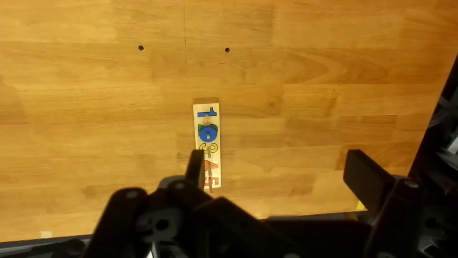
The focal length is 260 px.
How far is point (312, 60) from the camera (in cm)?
53.6
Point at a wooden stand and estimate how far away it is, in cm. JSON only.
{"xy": [214, 157], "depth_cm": 60.5}
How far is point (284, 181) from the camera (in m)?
0.665
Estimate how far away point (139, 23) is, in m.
0.465
